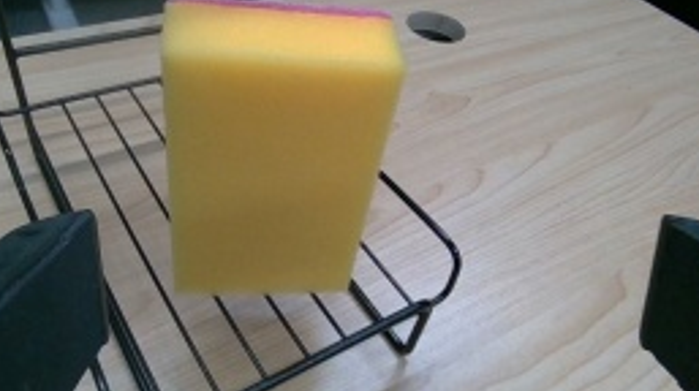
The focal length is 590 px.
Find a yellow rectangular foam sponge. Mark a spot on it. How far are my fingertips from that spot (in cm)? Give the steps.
Where the fingertips would meet: at (366, 240), depth ~ 11.4 cm
Yellow rectangular foam sponge: at (281, 71), depth ~ 16.5 cm
Ahead = object depth - fingertip depth = 16.5 - 11.4 = 5.1 cm
Right of the fingertips ~ -1.9 cm
Down from the fingertips ~ -4.4 cm
Straight-line distance = sqrt(ahead**2 + right**2 + down**2) = sqrt(5.1**2 + (-1.9)**2 + (-4.4)**2) = 7.0 cm
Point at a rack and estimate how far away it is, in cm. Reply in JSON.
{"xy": [208, 348], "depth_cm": 25.6}
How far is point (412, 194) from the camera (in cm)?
34.1
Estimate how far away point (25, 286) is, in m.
0.071
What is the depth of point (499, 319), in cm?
28.8
